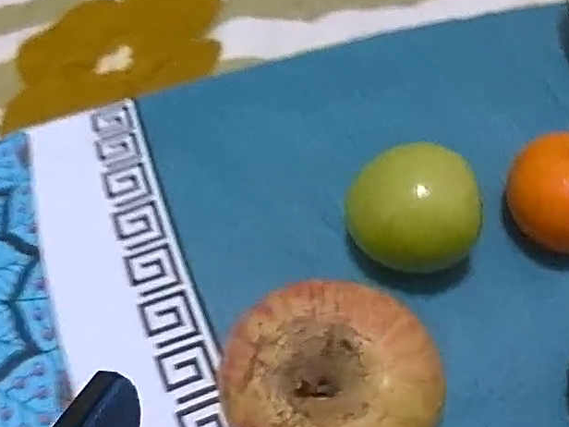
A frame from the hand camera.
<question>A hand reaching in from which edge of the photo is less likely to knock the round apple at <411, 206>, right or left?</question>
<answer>left</answer>
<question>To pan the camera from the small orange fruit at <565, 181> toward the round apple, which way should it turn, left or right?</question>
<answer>left</answer>
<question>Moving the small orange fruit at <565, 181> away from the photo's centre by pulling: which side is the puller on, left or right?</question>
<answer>right</answer>
